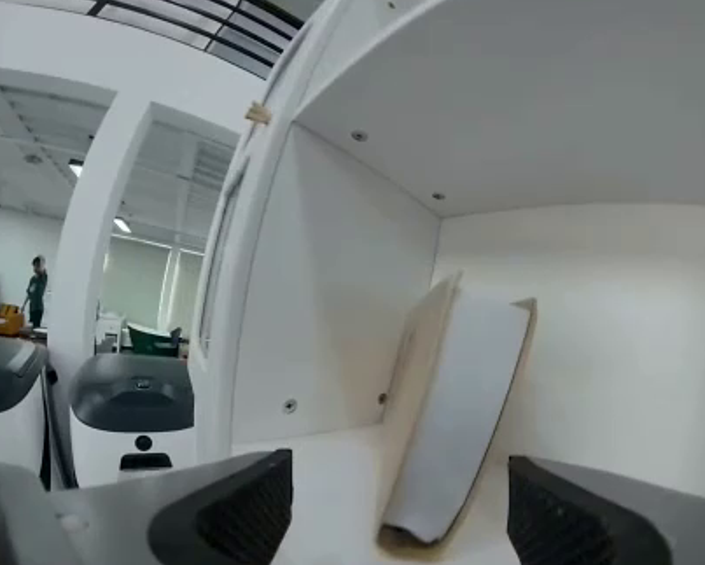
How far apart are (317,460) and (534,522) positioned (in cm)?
20.2

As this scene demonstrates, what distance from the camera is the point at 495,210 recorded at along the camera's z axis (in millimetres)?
286

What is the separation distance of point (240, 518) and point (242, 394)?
0.601 ft

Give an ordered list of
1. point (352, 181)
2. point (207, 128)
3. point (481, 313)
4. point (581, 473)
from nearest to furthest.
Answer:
point (581, 473) → point (481, 313) → point (352, 181) → point (207, 128)

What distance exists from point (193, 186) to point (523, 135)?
9.775ft

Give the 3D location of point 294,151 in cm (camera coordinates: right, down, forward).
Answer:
(-5.5, -12.1, 24.2)

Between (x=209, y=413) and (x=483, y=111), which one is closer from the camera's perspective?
(x=483, y=111)

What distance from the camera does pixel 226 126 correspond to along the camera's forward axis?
1534mm

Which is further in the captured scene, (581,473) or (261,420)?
(261,420)

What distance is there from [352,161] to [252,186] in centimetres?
10.7

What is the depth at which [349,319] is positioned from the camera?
278 millimetres

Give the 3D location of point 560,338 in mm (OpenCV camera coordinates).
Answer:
(192, 46, 195)

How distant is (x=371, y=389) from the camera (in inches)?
11.51

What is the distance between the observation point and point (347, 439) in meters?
0.25

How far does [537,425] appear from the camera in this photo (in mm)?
187

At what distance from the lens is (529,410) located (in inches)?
7.83

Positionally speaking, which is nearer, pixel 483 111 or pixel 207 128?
pixel 483 111

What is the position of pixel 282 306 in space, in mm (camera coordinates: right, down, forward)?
(-63, 21, 238)

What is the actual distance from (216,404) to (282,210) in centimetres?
17.5

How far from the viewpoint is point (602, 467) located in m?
0.13

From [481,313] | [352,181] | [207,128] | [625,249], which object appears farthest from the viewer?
[207,128]

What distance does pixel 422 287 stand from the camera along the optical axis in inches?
13.36

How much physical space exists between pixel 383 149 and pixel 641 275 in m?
0.26
